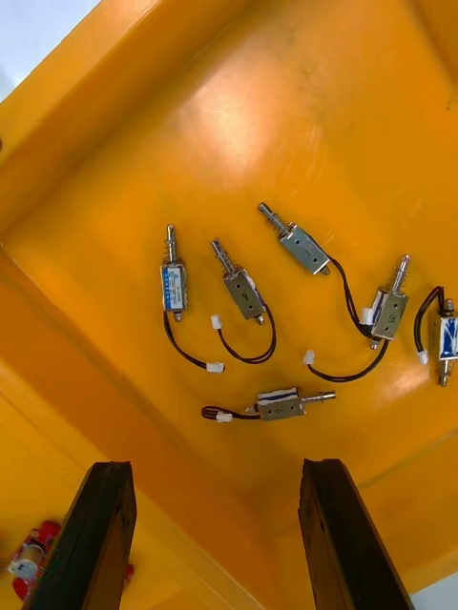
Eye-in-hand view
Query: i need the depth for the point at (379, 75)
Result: 20.6 centimeters
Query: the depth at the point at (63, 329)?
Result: 24.2 centimeters
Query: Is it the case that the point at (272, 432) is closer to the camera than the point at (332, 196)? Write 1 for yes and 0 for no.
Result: 0
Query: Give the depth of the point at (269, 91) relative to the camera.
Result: 20.9 centimeters
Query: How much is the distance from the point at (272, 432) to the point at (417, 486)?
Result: 10.5 centimeters
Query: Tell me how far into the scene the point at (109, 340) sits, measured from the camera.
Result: 25.2 centimeters
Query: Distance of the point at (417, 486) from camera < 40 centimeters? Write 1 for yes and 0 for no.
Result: 1
